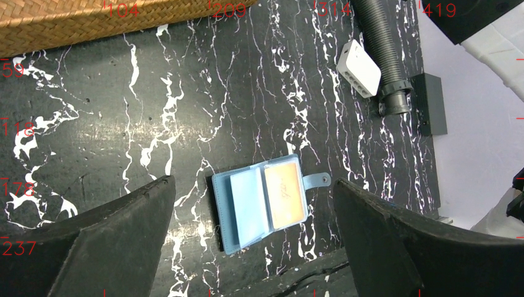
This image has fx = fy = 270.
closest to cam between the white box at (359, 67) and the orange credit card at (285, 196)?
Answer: the orange credit card
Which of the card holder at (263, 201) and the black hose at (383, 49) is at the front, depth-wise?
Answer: the card holder
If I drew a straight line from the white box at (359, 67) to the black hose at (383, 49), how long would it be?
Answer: 9 centimeters
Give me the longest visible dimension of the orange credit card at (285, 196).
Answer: 9 centimeters
